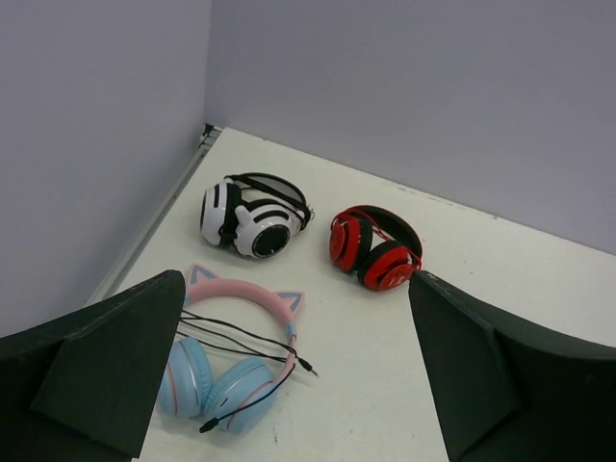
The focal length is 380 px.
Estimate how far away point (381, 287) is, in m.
0.591
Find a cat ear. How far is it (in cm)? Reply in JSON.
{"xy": [294, 298], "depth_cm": 57.8}
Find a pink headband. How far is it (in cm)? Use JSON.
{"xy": [204, 284], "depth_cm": 52.9}
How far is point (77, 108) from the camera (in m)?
0.395
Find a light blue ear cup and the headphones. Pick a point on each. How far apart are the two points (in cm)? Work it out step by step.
Light blue ear cup: at (251, 372), depth ≈ 41.4 cm
Headphones: at (260, 226), depth ≈ 54.6 cm
Difference across the image ≈ 16.5 cm
Depth difference = 54.6 − 41.4 = 13.2 cm
Total distance = √(difference across the image² + depth difference²) = √(16.5² + 13.2²) = 21.1 cm
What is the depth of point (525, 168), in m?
0.776
